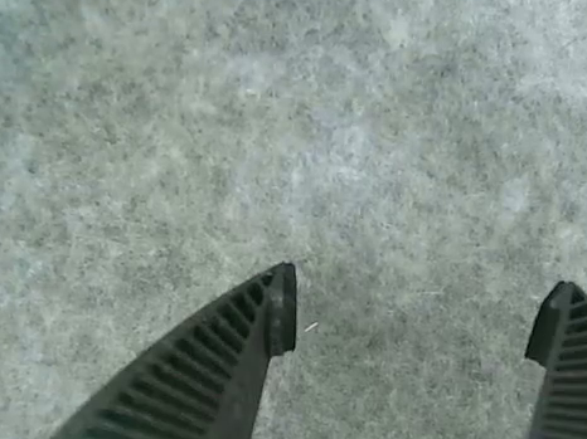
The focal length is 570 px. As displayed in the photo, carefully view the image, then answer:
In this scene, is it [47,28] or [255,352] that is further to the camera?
[47,28]

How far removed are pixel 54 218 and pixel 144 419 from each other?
8.3 cm

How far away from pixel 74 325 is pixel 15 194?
0.037 m

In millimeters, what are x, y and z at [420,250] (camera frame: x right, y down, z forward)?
(38, 9, 170)

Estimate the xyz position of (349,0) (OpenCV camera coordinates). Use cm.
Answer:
(1.7, -6.6, 16.8)

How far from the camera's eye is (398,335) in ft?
0.549

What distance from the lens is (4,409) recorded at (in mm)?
148

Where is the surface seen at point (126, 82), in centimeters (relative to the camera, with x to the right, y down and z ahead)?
(-4.6, -3.8, 15.6)

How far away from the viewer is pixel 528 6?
0.590 ft

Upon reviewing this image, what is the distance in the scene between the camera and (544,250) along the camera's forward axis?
6.97 inches

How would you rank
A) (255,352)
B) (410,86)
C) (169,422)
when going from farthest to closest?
(410,86), (255,352), (169,422)

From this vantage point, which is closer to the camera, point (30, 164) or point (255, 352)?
point (255, 352)

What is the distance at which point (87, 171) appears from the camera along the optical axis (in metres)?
0.153

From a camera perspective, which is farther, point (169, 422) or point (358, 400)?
point (358, 400)

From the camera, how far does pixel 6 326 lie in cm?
14.9

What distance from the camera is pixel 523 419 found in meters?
0.173

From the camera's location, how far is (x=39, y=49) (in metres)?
0.153

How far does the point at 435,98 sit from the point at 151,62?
3.32 inches

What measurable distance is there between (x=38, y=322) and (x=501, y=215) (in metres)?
0.134

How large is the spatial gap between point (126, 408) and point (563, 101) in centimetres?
16.0

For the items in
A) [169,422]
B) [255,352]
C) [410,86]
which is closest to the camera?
[169,422]

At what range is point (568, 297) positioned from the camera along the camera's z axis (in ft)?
0.388

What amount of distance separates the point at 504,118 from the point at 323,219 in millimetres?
67
